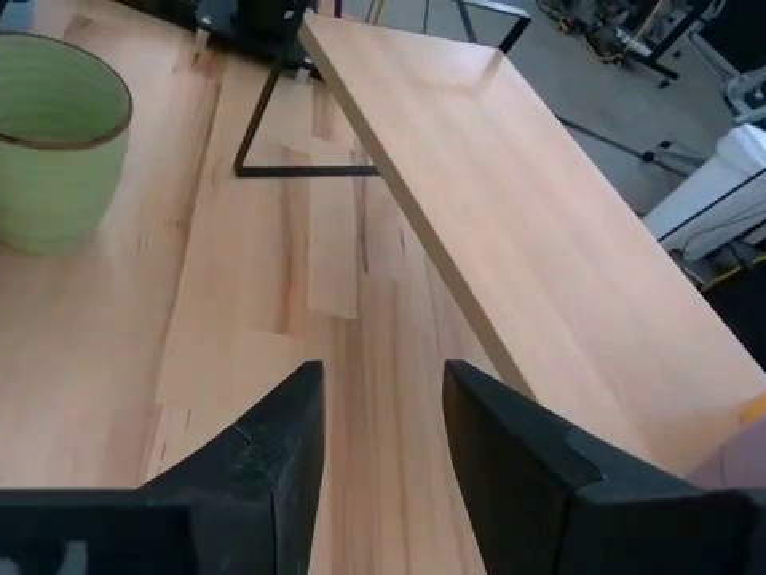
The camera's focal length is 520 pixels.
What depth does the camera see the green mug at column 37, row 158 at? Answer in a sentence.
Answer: It's about 248 millimetres away.
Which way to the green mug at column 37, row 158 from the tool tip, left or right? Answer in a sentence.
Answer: For the green mug at column 37, row 158, it's left.
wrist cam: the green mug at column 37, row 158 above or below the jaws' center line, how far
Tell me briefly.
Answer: Should be 29 millimetres up.
